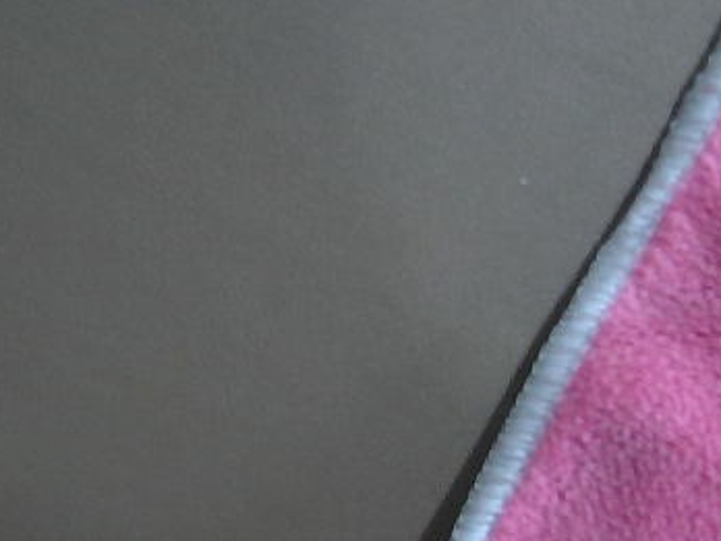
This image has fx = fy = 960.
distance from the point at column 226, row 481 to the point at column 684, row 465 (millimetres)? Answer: Around 77 millimetres.
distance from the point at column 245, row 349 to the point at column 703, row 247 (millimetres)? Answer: Around 78 millimetres.
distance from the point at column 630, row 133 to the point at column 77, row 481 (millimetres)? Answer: Around 112 millimetres.
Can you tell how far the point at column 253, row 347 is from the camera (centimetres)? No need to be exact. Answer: 17 centimetres, roughly.
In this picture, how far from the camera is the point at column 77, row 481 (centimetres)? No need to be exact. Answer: Approximately 17 centimetres.
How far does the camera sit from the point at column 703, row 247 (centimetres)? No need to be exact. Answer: 16 centimetres or so.
